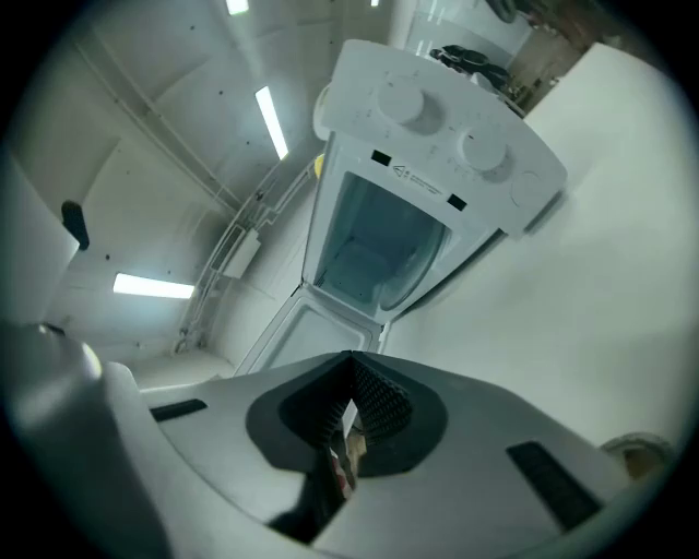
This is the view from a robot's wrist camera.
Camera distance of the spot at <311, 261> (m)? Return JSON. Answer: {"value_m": 0.335}
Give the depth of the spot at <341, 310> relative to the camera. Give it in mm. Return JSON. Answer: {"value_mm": 394}
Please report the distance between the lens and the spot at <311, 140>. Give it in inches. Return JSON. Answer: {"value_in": 113.7}
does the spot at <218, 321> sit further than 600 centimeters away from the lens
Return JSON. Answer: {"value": false}
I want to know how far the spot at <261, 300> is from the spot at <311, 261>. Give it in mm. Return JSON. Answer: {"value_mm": 3242}
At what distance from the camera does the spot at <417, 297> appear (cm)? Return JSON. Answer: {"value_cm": 29.1}
